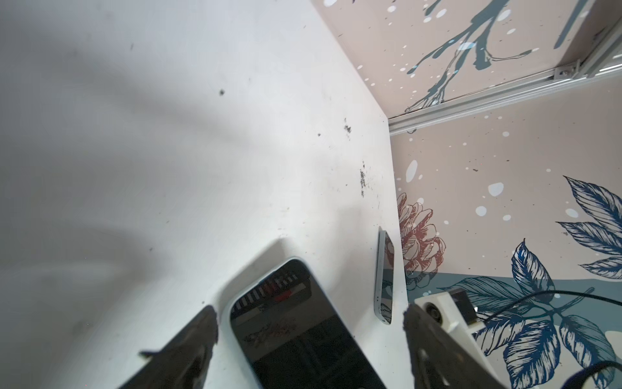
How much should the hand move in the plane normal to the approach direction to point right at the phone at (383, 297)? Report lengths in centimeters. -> Move 13.1 centimeters right and 23.9 centimeters down.
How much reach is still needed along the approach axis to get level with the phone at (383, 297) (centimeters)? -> 19.8 centimeters in the pointing direction.
